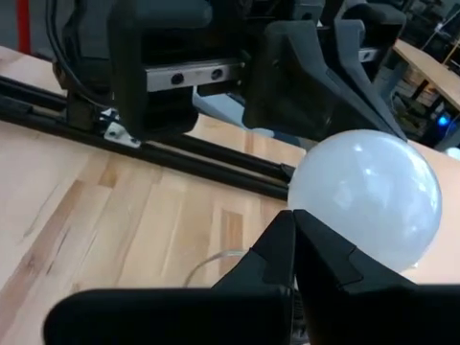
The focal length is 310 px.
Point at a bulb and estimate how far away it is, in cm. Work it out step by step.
Pixel: (364, 183)
Edge pixels: (309, 152), (437, 229)
Size in pixels = √((437 - 309)² + (229 - 152)²) = 149 px
Actual size ≈ 5.6 cm
Distance from the camera = focal length × actual size / size in pixels = 310 × 5.6 / 149 = 11.7 cm
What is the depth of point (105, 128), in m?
0.45
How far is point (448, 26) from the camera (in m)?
3.55
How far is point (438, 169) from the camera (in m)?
0.94
